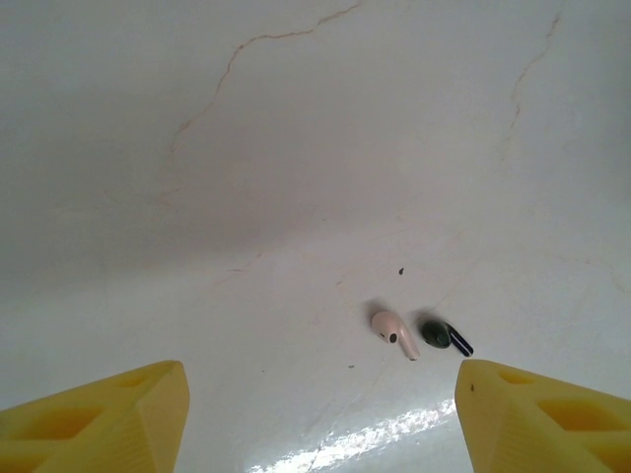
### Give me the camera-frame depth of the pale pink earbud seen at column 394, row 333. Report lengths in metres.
0.190 metres or so.

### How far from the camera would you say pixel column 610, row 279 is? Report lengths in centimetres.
Estimated at 22.8 centimetres.

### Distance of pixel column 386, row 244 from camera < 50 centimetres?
yes

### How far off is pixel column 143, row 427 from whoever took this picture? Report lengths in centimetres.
Roughly 7.5 centimetres from the viewpoint.

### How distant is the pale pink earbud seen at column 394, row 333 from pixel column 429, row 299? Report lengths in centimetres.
Roughly 3.0 centimetres.

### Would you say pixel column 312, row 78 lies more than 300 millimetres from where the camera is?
no

